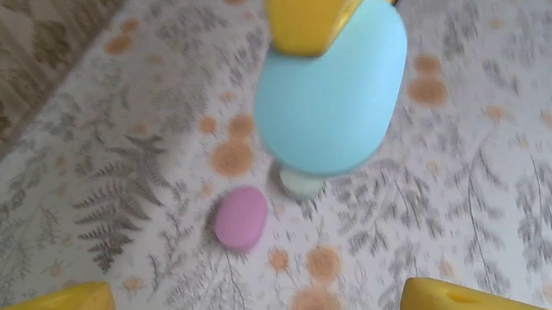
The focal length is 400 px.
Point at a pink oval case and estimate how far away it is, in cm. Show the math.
Location: (242, 218)
Edges: (232, 248), (250, 186)
Apparent size = √((250 − 232)² + (248 − 186)²) = 65 px
Physical size ≈ 5.8 cm
Distance from the camera = focal length × physical size ÷ apparent size = 400 × 5.8 ÷ 65 = 35.7 cm
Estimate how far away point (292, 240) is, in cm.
35.4
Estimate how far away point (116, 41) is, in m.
0.560
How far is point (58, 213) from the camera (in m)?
0.411
